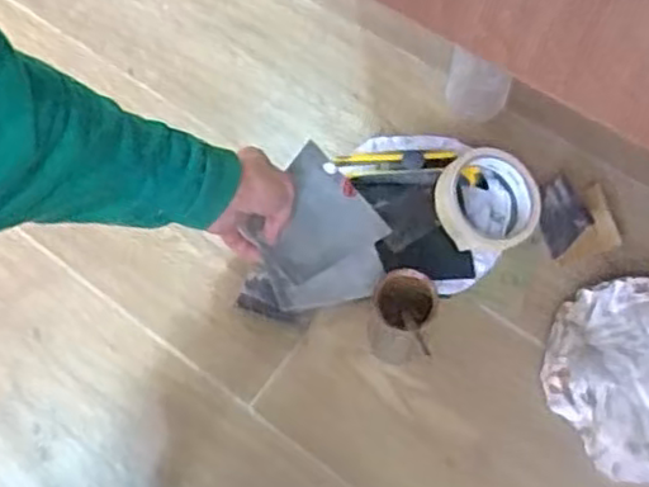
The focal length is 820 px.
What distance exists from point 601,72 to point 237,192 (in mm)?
507

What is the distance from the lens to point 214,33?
2.942 ft

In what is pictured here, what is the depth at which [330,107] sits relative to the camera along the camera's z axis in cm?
85.2

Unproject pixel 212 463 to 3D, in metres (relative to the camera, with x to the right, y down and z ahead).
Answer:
(-0.095, 0.185, 0.693)

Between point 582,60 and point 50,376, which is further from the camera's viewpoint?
point 50,376

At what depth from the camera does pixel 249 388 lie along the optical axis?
2.371 ft

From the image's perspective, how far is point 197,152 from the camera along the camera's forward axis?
0.592 metres

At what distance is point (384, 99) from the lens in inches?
33.84

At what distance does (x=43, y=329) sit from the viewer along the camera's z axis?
0.747 metres

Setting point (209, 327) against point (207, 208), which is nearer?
point (207, 208)

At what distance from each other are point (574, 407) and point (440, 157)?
262 millimetres

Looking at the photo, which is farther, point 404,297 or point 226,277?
point 226,277

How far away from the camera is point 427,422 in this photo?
711 millimetres

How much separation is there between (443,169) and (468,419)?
0.232 metres

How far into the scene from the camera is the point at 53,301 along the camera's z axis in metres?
0.761

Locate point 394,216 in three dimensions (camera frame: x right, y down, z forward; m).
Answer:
(0.066, -0.026, 0.775)

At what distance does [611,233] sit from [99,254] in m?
0.487

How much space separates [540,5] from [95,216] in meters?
0.457

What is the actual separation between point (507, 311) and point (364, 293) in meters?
0.134

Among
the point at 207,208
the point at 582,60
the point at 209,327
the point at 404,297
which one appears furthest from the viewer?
the point at 209,327

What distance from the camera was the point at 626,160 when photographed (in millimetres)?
814

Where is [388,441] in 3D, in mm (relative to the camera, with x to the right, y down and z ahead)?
(54, 168, 704)

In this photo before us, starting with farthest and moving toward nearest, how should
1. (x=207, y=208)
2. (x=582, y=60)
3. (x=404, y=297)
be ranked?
(x=404, y=297) > (x=207, y=208) > (x=582, y=60)
